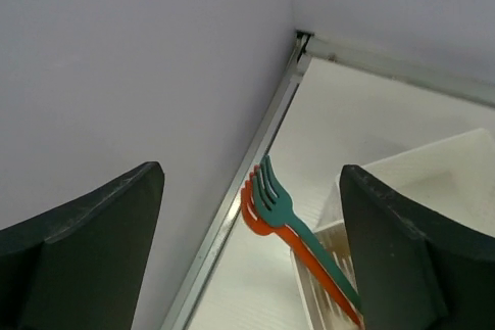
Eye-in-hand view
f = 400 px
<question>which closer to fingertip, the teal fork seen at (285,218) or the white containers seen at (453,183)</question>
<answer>the teal fork</answer>
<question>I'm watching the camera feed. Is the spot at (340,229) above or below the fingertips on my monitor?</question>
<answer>below</answer>
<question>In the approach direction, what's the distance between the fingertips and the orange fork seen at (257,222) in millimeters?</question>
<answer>about 15 mm</answer>
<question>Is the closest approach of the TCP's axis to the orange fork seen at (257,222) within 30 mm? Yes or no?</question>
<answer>no</answer>
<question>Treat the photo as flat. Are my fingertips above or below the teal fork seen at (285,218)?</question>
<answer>above</answer>
